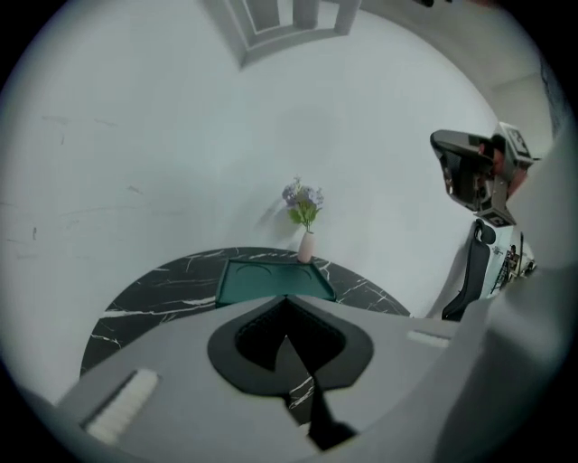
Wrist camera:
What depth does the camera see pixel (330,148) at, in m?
Roughly 0.50 meters from the viewpoint.
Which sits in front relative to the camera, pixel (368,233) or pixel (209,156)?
Pixel (209,156) is closer.
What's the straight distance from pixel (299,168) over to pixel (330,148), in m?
My estimate is 0.15 meters.
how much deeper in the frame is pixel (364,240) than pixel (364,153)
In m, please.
About 0.10 meters.
